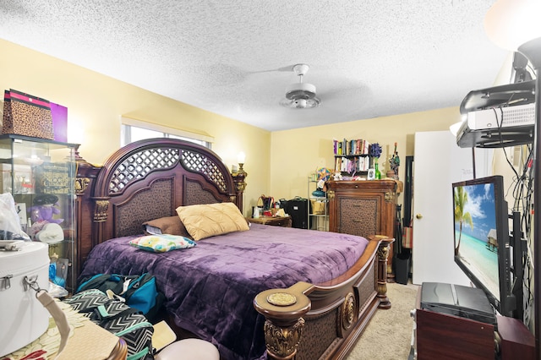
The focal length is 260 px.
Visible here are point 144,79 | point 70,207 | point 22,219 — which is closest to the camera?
point 22,219

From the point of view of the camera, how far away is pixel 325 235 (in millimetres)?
2617

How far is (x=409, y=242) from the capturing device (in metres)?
3.71

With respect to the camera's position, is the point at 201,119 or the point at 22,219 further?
the point at 201,119

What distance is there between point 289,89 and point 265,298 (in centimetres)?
196

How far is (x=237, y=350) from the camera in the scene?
1.24m

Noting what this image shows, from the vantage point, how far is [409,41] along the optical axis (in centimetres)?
199

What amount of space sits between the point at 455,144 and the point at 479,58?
1.35 metres

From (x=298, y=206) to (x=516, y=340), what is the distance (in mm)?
3588

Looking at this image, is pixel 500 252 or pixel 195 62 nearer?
pixel 500 252

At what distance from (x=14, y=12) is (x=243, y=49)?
1506mm

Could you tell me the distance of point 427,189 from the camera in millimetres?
3482

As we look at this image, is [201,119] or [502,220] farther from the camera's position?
[201,119]

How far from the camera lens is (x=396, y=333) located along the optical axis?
221cm

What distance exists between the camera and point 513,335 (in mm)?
973

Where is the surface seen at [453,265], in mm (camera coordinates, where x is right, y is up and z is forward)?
(2303, -1080, 3312)

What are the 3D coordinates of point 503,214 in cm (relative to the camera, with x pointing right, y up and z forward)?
(91, -13, 102)

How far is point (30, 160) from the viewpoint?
1833 millimetres

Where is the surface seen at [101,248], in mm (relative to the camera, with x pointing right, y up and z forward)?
(-1428, -583, 2229)

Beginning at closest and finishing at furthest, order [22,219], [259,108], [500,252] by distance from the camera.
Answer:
[500,252] < [22,219] < [259,108]

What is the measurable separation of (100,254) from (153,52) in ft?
5.74

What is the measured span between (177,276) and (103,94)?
2117mm

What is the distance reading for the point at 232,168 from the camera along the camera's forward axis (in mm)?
4020
